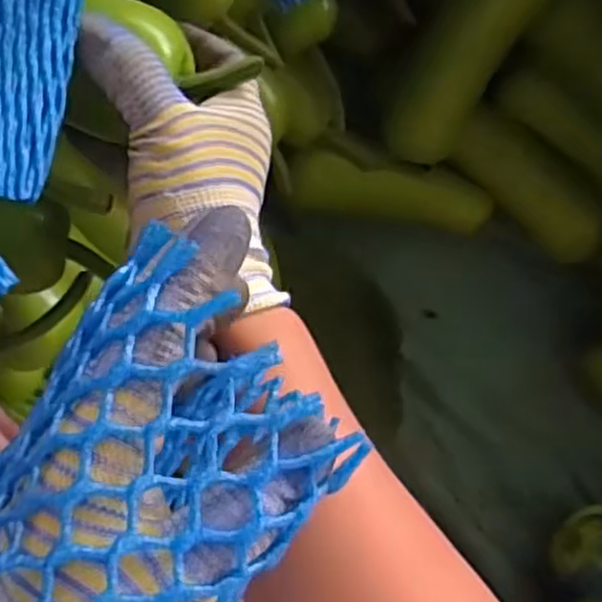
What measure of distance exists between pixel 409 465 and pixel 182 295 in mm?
468

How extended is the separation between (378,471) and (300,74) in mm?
326

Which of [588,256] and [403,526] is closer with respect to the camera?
[403,526]

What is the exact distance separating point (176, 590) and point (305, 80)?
0.419 metres

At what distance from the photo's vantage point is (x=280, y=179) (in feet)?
1.789

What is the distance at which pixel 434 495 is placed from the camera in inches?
25.61

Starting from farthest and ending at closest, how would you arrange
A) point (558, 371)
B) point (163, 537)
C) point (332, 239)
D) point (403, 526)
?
point (558, 371) → point (332, 239) → point (403, 526) → point (163, 537)

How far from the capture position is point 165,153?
28.1 cm

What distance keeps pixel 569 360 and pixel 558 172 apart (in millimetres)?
165

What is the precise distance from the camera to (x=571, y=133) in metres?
0.625

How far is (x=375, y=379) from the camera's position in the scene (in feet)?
2.081

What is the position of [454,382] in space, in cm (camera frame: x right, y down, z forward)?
(12.9, 7.3, 68.9)

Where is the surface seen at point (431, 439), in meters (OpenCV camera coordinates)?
(0.106, 0.119, 0.664)

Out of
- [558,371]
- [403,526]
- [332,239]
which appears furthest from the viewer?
[558,371]

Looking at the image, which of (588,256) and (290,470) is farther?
(588,256)

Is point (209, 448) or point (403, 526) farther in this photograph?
point (403, 526)

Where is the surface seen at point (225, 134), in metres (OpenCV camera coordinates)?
(-0.032, -0.065, 0.297)

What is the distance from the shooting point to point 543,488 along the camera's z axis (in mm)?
691

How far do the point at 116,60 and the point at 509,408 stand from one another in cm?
51.6

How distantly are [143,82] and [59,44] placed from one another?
0.114ft

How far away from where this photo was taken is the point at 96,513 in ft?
0.633

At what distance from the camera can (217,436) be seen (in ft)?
0.651

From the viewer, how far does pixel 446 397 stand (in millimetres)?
689
